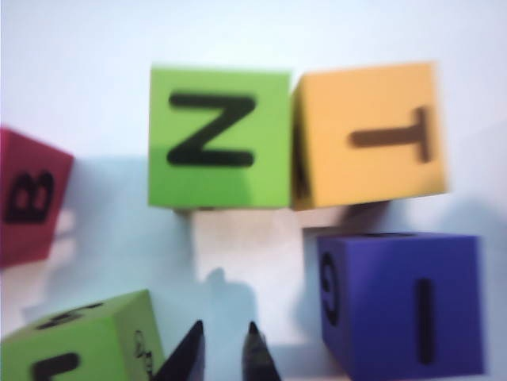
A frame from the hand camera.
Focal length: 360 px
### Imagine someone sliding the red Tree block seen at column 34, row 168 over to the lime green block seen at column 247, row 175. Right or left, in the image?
right

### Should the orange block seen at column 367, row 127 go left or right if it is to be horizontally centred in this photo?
left

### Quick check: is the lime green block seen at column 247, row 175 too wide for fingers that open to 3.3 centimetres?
yes

